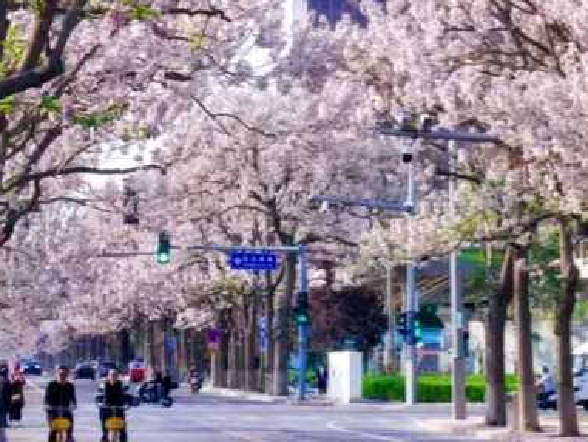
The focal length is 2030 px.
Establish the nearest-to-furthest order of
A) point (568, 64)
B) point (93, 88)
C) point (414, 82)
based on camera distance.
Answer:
1. point (93, 88)
2. point (568, 64)
3. point (414, 82)

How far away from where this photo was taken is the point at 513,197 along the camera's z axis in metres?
41.5

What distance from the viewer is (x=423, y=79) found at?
40.6 metres

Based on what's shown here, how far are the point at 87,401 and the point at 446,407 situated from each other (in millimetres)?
15643

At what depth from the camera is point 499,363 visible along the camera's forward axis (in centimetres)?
4800

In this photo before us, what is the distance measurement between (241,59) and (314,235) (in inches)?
1762

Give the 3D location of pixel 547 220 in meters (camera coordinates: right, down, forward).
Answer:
(5.52, -0.02, 44.60)

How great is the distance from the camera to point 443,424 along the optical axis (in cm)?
5221

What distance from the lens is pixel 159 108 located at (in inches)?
1250

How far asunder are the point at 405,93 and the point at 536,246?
5.69 meters

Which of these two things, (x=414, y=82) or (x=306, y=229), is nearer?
(x=414, y=82)

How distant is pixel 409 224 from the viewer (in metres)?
48.1

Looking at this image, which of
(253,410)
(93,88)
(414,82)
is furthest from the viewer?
(253,410)

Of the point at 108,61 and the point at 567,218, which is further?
the point at 567,218

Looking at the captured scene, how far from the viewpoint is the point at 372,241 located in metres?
52.1

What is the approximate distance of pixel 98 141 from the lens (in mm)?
36856

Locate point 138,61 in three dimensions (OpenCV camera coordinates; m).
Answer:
(-2.20, -2.26, 28.61)

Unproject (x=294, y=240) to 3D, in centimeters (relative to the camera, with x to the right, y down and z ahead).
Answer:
(0, 74, 7807)

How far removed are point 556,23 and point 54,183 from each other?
18.8 metres

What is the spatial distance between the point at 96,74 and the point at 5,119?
10.0 feet

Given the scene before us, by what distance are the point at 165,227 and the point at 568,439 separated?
32.9 meters

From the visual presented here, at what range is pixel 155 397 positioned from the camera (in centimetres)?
7272
